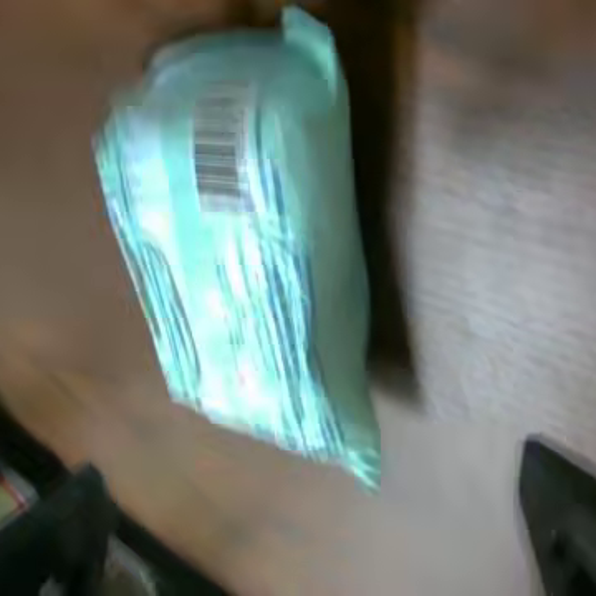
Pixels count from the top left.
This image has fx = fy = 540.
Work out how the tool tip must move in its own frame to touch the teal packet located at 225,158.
left: 1.4 cm, up: 5.2 cm, forward: 3.6 cm
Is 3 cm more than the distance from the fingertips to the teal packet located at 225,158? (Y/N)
N
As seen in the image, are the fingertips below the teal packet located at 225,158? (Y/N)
Y
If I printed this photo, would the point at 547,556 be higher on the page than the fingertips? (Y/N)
N
